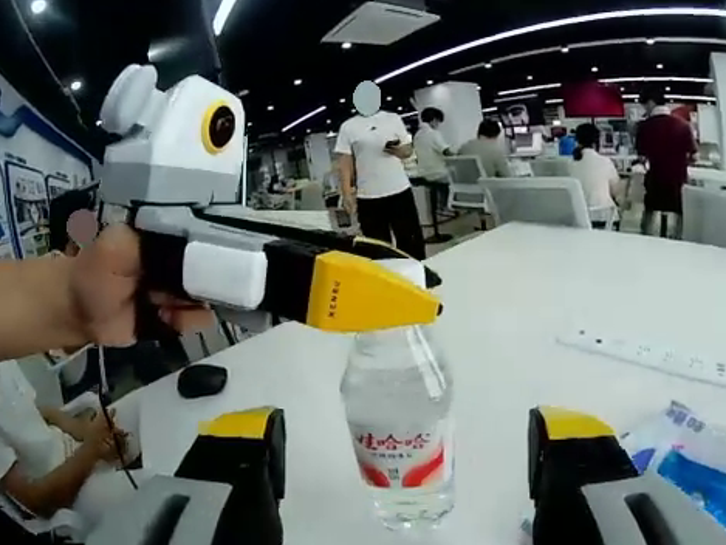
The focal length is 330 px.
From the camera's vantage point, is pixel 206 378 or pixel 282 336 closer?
pixel 206 378

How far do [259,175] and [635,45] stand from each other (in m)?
6.691

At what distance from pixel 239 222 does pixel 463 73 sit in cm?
626.1

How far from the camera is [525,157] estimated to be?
317.0 centimetres

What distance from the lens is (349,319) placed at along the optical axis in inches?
4.38

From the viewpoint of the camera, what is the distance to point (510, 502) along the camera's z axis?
21.4 centimetres

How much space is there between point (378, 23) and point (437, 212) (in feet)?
7.521

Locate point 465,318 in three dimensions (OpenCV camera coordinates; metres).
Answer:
(0.175, 0.080, 0.543)

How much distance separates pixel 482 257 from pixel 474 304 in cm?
25.9

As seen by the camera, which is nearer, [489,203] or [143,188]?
[143,188]

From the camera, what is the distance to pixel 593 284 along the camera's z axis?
1.743 feet

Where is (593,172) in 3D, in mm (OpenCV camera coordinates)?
(1612, -710, 1822)

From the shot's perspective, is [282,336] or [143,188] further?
[282,336]

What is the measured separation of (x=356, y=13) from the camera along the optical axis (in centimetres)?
248.0

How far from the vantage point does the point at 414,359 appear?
5.05 inches

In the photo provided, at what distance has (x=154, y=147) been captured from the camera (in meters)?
0.111

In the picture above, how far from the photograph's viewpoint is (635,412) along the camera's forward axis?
242 millimetres

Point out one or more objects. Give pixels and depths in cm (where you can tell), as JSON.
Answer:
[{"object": "white power strip", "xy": [650, 353], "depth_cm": 30.9}, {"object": "black mouse", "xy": [202, 380], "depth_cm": 47.1}, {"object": "white table", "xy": [527, 291], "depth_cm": 57.8}, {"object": "clear water bottle", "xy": [400, 438]}]
